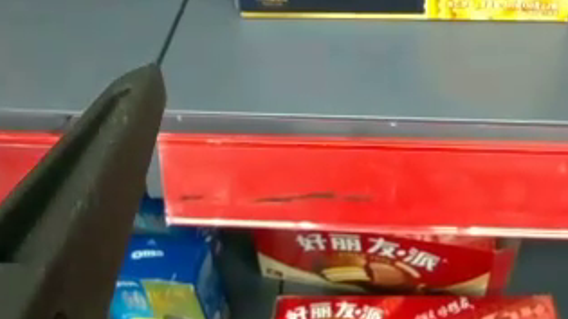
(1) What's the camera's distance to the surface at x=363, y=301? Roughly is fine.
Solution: around 53 centimetres
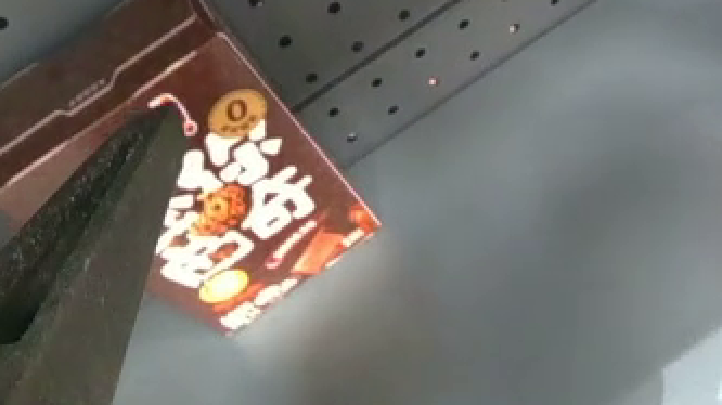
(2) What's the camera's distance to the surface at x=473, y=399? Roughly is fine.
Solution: around 29 centimetres
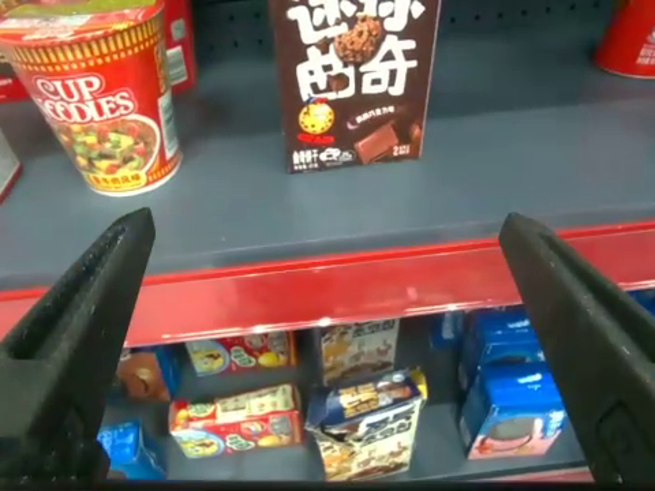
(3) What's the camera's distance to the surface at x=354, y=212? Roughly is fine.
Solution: around 27 centimetres
